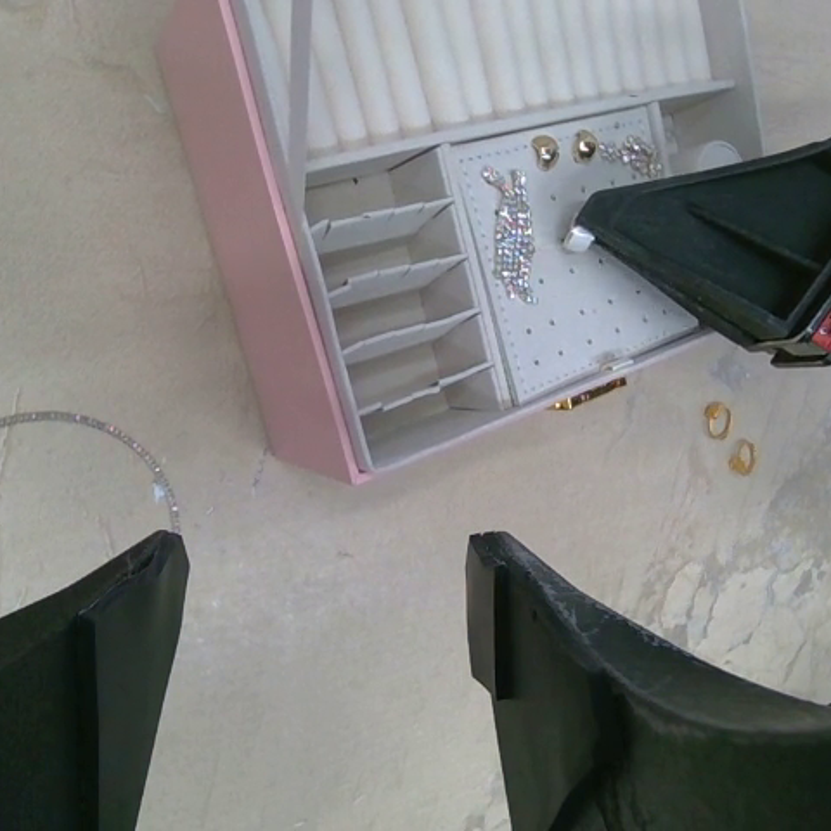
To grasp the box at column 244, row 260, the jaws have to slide left.
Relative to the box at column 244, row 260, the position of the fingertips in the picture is lower.
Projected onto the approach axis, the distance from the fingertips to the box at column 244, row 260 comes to 0.144 metres.
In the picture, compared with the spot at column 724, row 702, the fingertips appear higher.
